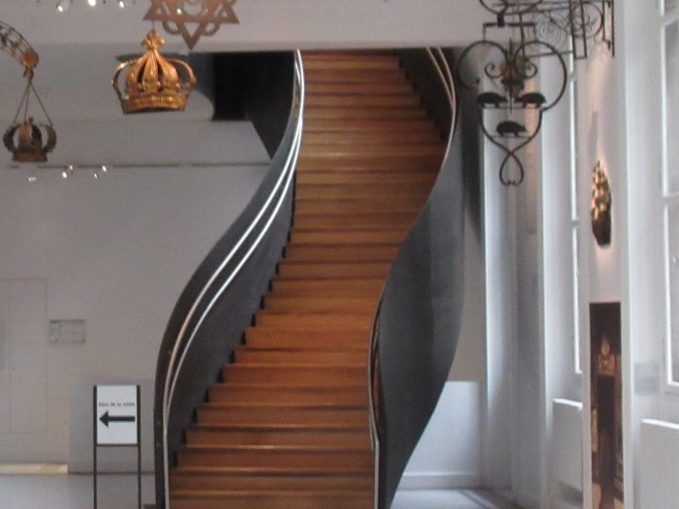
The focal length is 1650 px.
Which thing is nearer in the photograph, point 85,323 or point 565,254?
point 565,254

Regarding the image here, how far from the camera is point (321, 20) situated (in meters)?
13.6

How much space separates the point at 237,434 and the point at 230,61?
23.2 feet

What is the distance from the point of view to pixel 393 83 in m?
18.1

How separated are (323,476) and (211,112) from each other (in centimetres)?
774

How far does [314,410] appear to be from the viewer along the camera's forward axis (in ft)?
43.9

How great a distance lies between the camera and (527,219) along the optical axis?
14188 millimetres

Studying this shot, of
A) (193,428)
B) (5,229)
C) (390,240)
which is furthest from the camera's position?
(5,229)

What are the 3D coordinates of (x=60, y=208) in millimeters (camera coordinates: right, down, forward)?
(-3340, -548, 19549)

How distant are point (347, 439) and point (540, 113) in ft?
9.90

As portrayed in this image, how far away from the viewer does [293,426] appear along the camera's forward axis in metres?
13.1

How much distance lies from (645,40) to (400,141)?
6.61 meters

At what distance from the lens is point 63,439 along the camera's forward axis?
1950 centimetres

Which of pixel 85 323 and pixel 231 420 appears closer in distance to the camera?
pixel 231 420

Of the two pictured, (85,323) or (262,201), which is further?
(85,323)

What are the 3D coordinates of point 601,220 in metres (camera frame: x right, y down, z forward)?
(1.76, -0.23, 11.25)

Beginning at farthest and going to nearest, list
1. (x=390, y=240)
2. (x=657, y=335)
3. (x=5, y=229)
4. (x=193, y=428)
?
(x=5, y=229), (x=390, y=240), (x=193, y=428), (x=657, y=335)

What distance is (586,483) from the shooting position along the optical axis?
11984 millimetres

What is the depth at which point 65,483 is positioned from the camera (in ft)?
56.1

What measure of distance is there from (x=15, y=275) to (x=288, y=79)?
4343mm

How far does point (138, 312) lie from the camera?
64.0 feet

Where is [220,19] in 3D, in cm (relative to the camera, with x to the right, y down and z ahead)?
(-53, -104, 728)

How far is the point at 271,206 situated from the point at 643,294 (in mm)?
5177
